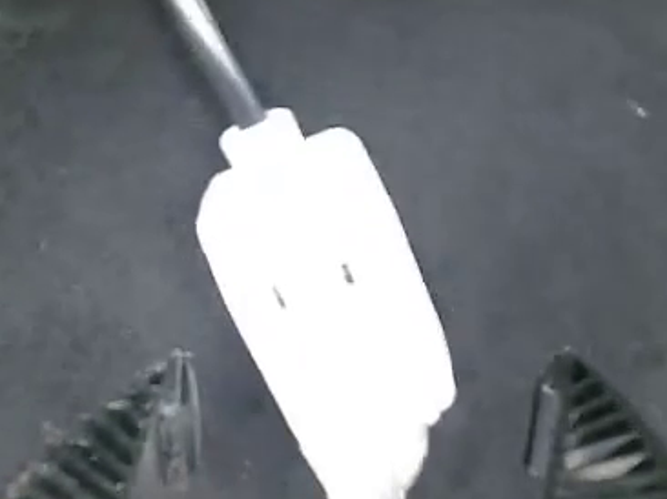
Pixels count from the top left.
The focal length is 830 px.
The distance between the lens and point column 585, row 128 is 14.2 cm.
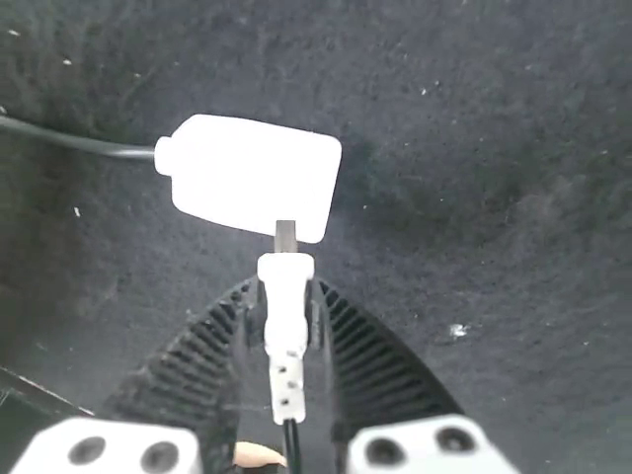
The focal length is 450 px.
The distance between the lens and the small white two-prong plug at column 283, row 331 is 12.1 cm.
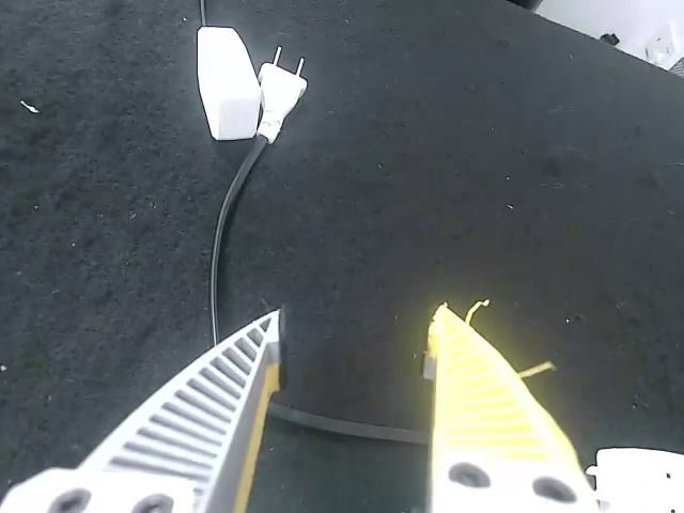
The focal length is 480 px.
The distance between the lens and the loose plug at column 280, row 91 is 24.4 cm.
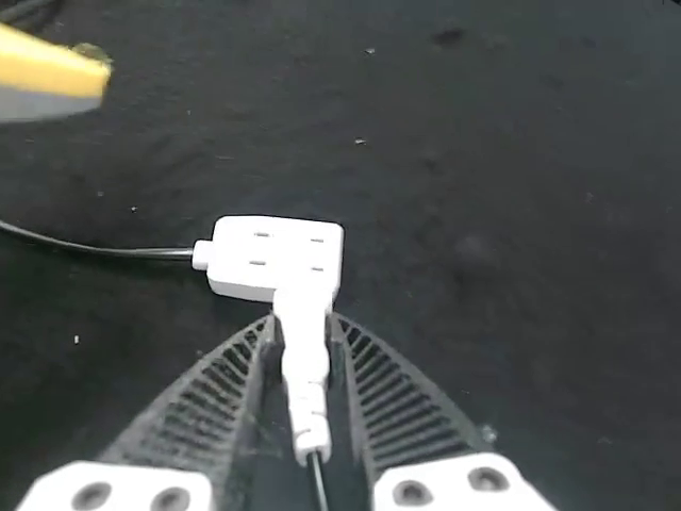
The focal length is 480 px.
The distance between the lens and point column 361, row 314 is 19.2 cm.
